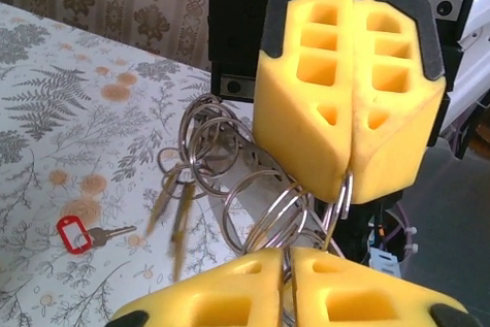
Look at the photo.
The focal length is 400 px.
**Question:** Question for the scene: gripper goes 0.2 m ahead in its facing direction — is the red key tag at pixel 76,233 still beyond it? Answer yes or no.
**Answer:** yes

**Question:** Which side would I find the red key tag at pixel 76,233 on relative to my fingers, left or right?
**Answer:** Should be left.

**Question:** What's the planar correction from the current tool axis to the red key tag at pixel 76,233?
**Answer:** You'd move 0.213 m to the left and 0.214 m down.

